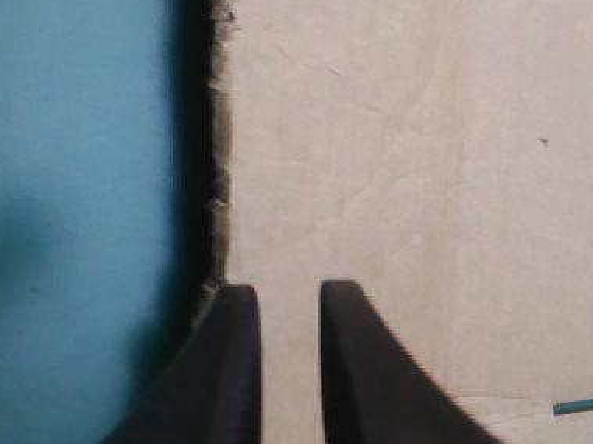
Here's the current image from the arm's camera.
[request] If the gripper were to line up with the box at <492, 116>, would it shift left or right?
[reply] The side of the gripper that the box at <492, 116> is on is the right.
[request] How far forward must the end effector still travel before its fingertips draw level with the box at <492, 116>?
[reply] In the gripper's forward direction, the gap from the tips to the box at <492, 116> measures 13.7 centimetres.
